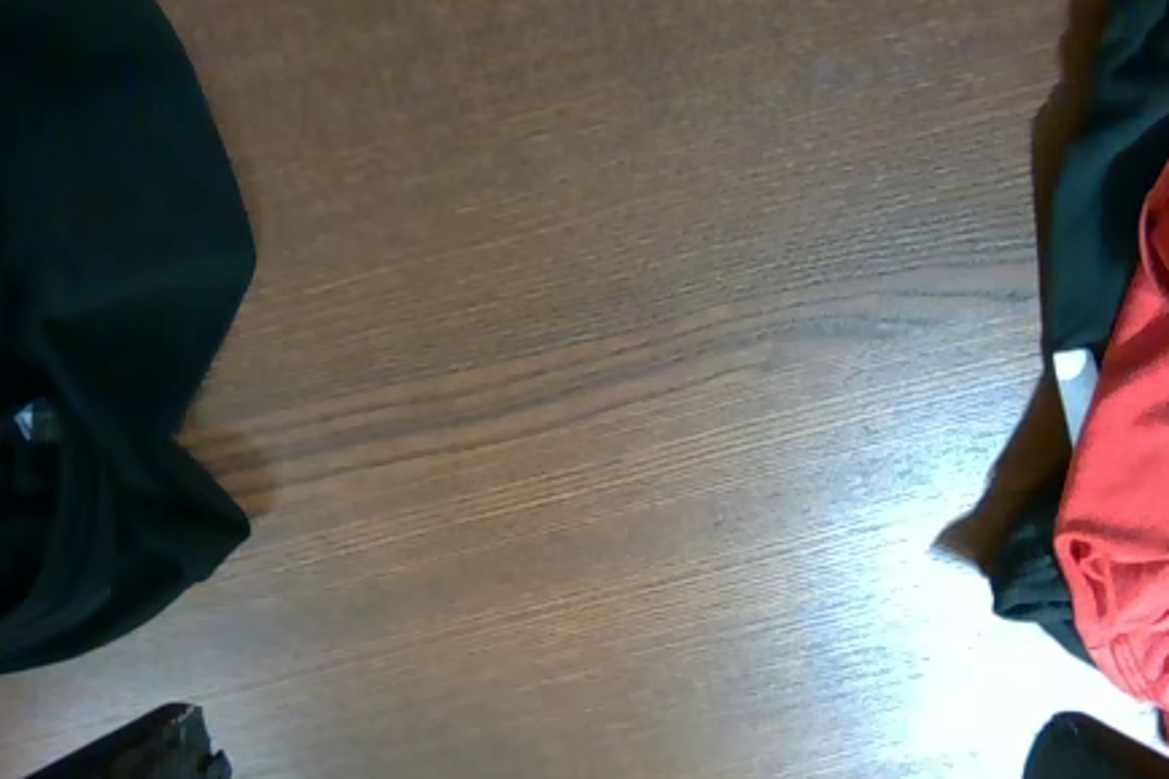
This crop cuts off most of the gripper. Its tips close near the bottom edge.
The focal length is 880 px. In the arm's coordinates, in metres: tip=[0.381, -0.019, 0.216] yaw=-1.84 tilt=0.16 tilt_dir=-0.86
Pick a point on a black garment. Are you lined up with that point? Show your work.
Black garment: pixel (14, 257)
Going straight down, the gripper lands at: (568, 347)
Offset right in the picture ≈ -0.176 m
Offset up in the picture ≈ 0.034 m
Picture right, in the arm's axes = (cos(yaw), sin(yaw)) = (cos(-1.84), sin(-1.84)) = (-0.266, -0.964)
Picture up, in the arm's axes = (-sin(yaw), cos(yaw)) = (0.964, -0.266)
Move = offset right × picture right + offset up × picture up = -0.176 × (-0.266, -0.964) + 0.034 × (0.964, -0.266) = (0.080, 0.161) m
Goal = tip + move = (0.381, -0.019) + (0.080, 0.161) = (0.461, 0.142) m
Length of the move = √(0.080² + 0.161²) = 0.180 m
Lined up (within 0.02 m)? 0.180 ≥ 0.02, so no
